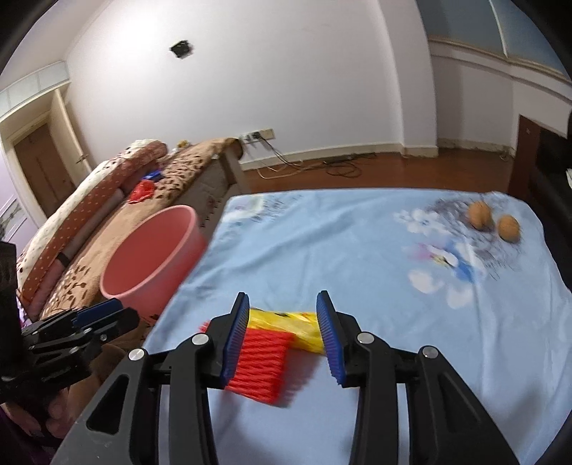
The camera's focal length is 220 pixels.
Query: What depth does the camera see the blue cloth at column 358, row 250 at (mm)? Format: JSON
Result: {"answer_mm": 248}
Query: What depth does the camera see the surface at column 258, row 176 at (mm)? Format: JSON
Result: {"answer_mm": 1707}
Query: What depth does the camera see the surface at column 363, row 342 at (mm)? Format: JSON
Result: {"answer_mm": 74}
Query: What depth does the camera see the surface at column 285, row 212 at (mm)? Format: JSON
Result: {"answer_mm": 335}
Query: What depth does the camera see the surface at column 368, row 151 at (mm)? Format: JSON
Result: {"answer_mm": 1525}
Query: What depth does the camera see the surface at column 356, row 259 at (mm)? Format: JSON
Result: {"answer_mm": 241}
